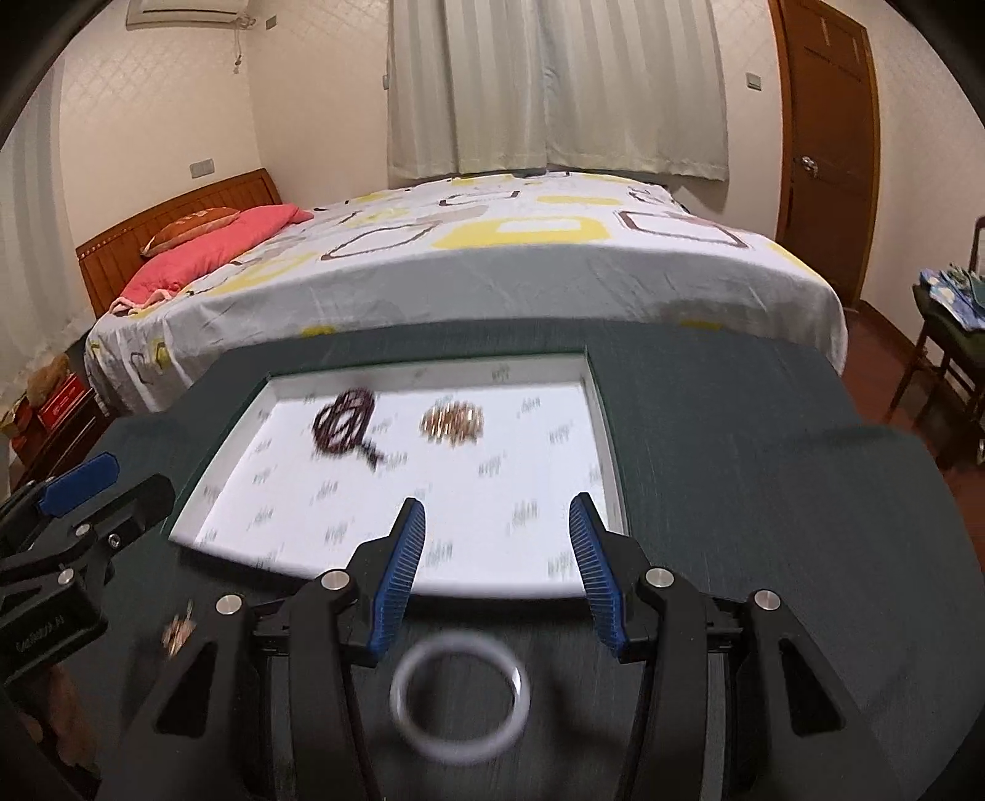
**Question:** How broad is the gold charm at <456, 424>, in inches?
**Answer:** 2.0 in.

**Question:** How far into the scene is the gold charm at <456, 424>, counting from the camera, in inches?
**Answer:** 11.5 in.

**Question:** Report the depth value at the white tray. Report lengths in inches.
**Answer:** 9.9 in.

